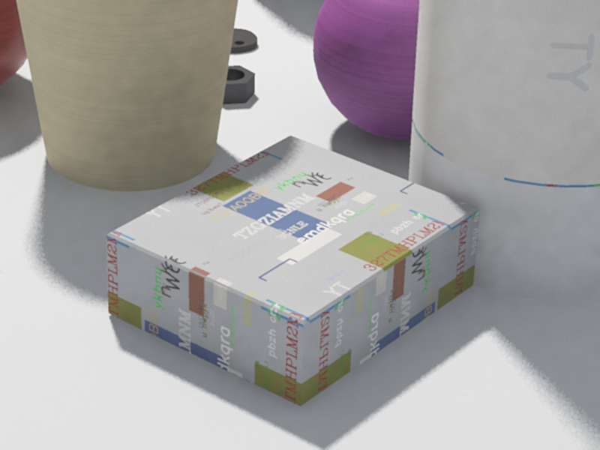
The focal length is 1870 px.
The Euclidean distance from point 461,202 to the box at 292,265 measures 6.7 cm.
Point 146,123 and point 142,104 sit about 0.8 cm from each other.
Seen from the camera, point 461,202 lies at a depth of 58.0 cm.
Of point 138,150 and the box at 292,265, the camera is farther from point 138,150.
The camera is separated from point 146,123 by 62.5 cm.
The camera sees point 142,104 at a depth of 62.0 cm.
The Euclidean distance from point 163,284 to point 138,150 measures 9.3 cm.
